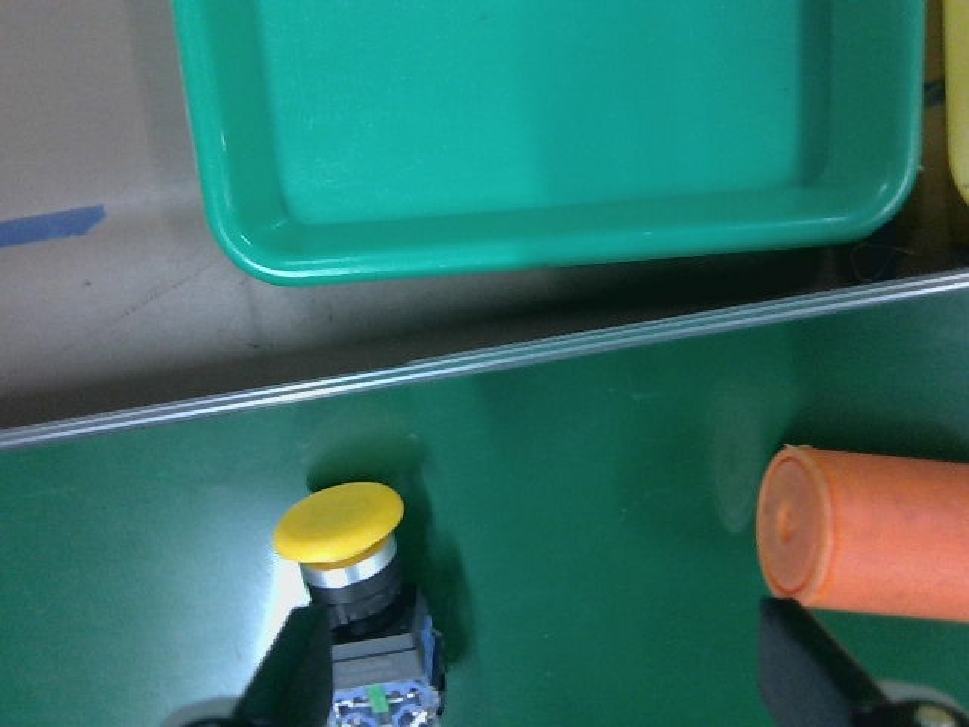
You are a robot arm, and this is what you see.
[request] Which way should the yellow cap seen at (335, 526) be pushed to move it toward the middle of the photo, left or right?
[reply] right
[request] When the orange cylinder seen at (863, 533) is spotted before the yellow cap seen at (335, 526) during a straight side-to-side glance across the photo, toward which side, left or right, is the glance moving?
[reply] left
